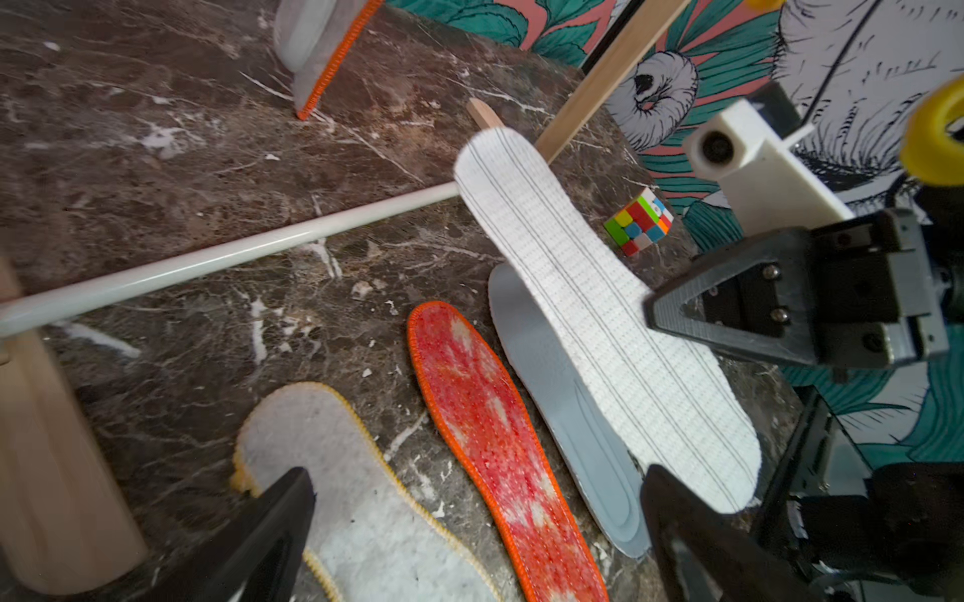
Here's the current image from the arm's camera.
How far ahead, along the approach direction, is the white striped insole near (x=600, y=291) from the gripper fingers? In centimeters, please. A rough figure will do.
~9 centimeters
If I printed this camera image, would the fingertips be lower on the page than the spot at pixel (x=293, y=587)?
no
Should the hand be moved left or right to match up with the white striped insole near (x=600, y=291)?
right
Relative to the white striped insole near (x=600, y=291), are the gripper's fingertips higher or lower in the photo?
lower
